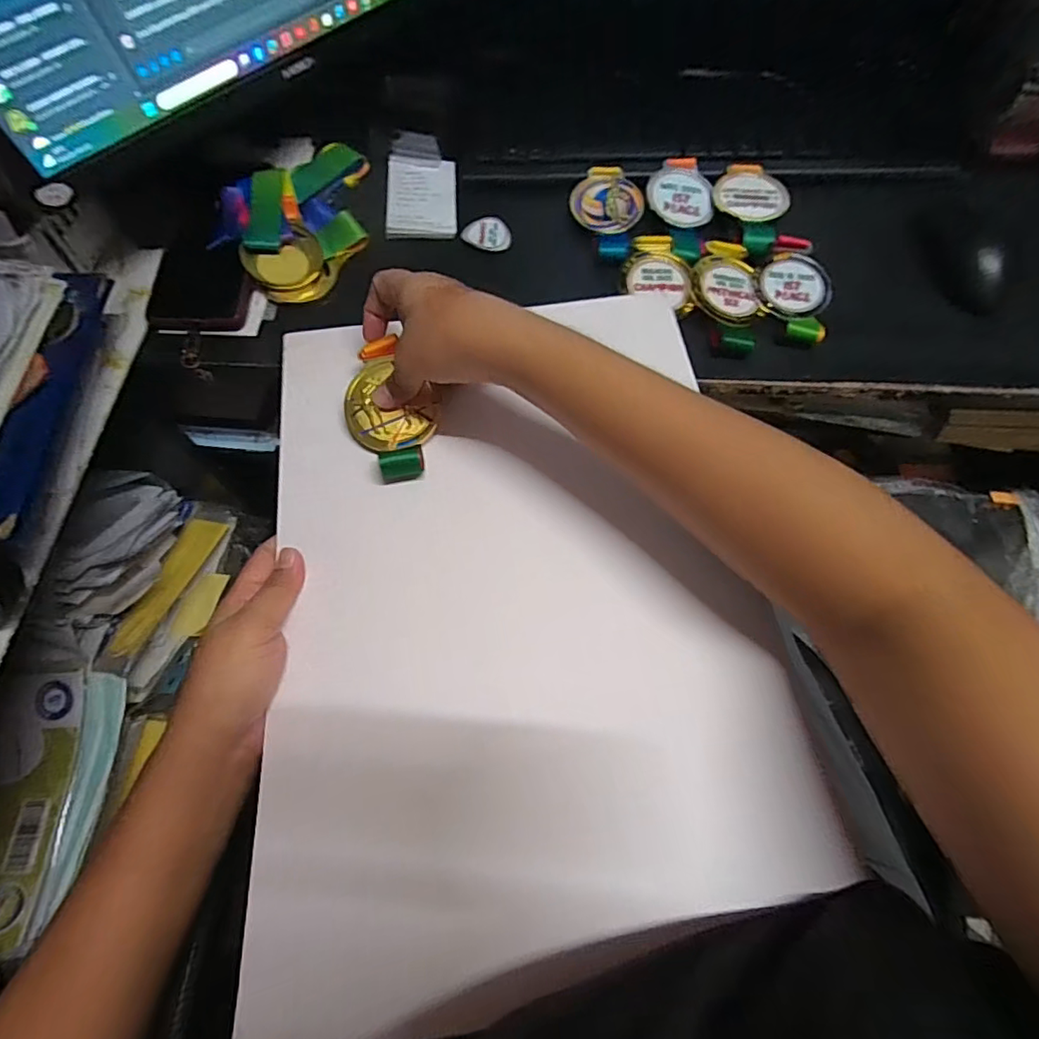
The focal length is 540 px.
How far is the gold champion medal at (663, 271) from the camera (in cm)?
42.9
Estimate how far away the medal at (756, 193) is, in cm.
46.6
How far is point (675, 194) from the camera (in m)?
0.470
